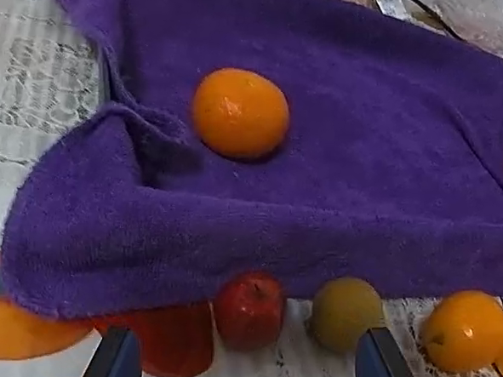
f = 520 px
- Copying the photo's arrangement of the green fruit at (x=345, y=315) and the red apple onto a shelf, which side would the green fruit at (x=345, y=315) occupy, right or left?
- right
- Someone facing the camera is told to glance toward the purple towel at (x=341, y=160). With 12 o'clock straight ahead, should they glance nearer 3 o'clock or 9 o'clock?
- 9 o'clock
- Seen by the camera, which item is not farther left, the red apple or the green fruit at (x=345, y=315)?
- the green fruit
